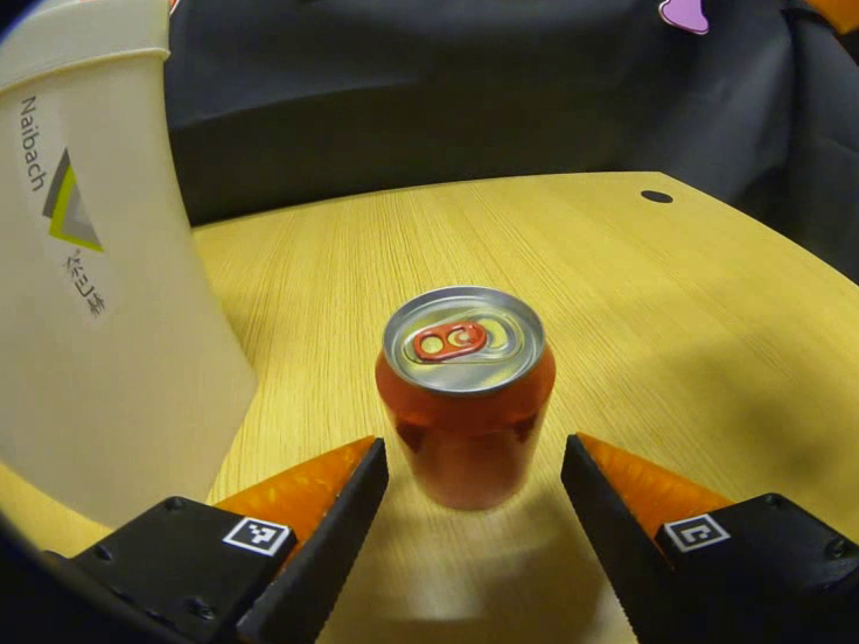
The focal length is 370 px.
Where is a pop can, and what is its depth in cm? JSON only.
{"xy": [465, 366], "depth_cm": 10.4}
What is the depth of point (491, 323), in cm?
11.6
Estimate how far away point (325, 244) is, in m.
0.377
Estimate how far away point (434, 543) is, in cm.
14.0
